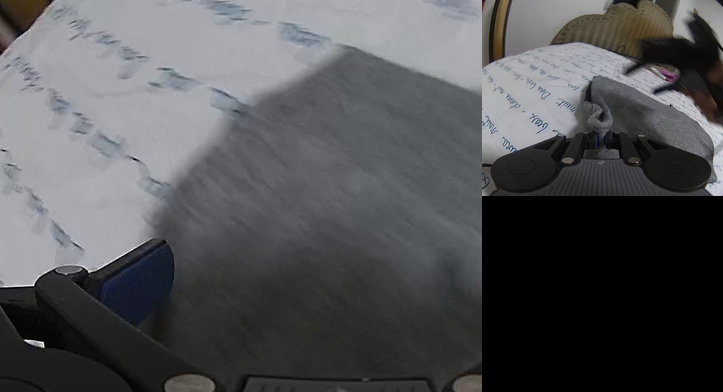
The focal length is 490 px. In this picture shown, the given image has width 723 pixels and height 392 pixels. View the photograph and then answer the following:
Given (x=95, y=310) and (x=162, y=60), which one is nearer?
(x=95, y=310)

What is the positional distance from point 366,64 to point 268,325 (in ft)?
0.548

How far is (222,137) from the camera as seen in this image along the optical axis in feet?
1.014

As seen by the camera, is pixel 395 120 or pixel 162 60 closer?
pixel 395 120

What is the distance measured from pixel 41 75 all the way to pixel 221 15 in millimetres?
181

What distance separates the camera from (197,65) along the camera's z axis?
35.0 centimetres

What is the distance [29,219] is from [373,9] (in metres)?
0.285

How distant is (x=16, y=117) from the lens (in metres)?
0.401

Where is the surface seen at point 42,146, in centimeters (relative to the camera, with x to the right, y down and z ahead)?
(-16.1, -3.5, 37.0)

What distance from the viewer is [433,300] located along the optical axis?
21.0cm

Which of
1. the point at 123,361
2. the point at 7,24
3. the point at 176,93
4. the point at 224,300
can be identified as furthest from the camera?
the point at 7,24

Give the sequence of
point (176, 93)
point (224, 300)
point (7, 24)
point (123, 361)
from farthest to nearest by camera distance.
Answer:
1. point (7, 24)
2. point (176, 93)
3. point (224, 300)
4. point (123, 361)

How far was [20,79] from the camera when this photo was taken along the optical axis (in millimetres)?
430

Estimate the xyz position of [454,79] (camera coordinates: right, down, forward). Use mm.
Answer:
(122, -66, 259)

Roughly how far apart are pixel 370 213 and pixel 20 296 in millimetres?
191

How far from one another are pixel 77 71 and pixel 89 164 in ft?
0.346

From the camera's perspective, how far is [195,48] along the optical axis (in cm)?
36.1

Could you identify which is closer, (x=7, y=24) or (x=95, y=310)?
(x=95, y=310)

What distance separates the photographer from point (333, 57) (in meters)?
0.301

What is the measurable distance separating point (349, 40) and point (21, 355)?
0.290 m

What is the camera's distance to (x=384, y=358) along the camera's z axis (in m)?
0.206

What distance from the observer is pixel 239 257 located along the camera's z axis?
25.9cm

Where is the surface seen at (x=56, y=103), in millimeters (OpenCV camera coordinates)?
(-159, -72, 389)
